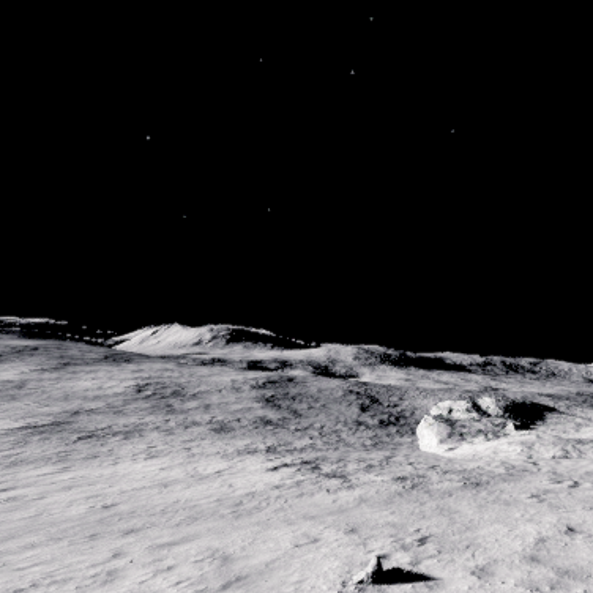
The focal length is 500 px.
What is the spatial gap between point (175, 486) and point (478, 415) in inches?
1367

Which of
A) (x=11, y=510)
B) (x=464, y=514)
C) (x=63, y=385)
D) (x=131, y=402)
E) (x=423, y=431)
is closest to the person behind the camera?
(x=464, y=514)

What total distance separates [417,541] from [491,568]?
2.34 metres

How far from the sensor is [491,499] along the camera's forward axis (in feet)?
45.2

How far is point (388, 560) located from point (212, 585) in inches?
123

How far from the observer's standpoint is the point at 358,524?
464 inches

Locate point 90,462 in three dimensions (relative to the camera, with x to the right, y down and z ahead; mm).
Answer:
(-13109, 11052, 32818)

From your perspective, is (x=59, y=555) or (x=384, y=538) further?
(x=59, y=555)

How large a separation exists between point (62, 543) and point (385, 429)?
4923 centimetres

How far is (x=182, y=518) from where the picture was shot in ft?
47.4

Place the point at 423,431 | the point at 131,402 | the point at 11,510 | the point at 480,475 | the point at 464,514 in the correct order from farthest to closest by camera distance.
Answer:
1. the point at 131,402
2. the point at 423,431
3. the point at 480,475
4. the point at 11,510
5. the point at 464,514

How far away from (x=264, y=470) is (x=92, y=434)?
2794 cm

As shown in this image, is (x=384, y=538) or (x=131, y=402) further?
(x=131, y=402)

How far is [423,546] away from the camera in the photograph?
9.22m

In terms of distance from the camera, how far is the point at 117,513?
15.9 metres

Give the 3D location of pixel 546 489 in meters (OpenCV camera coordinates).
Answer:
(7.97, 6.22, 14.61)

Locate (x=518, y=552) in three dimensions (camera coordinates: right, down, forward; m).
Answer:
(4.01, 4.67, 8.20)

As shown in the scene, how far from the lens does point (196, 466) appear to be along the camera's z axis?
29399 millimetres

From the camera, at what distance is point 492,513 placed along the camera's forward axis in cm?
1168

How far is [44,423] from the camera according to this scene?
177 ft

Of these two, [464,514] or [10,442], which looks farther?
[10,442]

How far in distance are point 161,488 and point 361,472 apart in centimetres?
929

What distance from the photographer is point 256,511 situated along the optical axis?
1458cm
